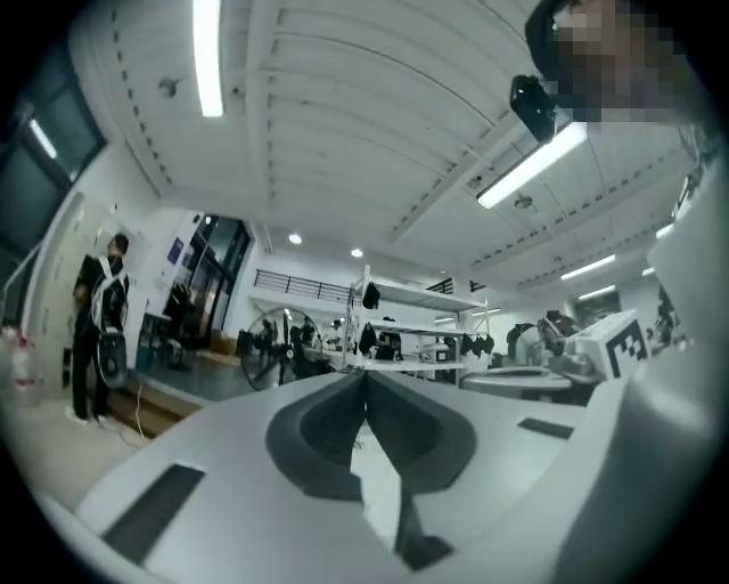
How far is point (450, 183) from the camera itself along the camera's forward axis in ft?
4.835

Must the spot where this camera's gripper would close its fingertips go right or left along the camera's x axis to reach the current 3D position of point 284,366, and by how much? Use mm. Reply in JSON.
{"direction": "left", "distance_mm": 687}

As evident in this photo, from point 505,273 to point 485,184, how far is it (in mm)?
2683

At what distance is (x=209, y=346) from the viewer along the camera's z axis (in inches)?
158.23

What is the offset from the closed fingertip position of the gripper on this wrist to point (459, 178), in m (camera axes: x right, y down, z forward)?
(0.914, -1.107, 1.253)

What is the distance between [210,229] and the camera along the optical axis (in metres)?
3.495

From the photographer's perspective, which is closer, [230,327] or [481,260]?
[481,260]

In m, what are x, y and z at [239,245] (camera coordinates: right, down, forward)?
(-4.608, -1.576, 5.514)

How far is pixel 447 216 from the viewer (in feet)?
6.946

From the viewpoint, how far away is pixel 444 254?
9.834 feet

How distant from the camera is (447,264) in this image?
298.2 centimetres

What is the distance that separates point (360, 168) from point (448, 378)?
3.459 m

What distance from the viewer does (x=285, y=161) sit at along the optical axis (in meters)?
1.529

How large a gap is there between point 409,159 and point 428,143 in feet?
0.818

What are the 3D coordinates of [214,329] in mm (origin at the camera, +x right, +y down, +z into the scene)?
(-4817, 1330, 4472)

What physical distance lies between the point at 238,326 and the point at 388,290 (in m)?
6.313

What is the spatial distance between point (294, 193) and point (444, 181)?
5.957 ft

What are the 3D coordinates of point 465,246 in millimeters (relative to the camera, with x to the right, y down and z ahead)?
(1783, -722, 2720)

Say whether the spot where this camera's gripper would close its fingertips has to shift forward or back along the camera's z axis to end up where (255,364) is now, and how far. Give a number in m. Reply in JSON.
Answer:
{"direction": "forward", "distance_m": 1.057}

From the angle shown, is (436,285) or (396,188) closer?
(396,188)

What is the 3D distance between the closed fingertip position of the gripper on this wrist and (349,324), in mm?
2049

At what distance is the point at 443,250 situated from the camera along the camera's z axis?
2909mm

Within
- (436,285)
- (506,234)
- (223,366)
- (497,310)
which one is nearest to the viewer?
(506,234)

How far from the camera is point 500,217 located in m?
1.913

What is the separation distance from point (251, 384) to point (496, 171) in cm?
281.6

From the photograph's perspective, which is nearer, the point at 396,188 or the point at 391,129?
the point at 391,129

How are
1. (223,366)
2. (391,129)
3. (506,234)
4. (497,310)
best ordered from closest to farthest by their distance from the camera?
1. (391,129)
2. (506,234)
3. (223,366)
4. (497,310)
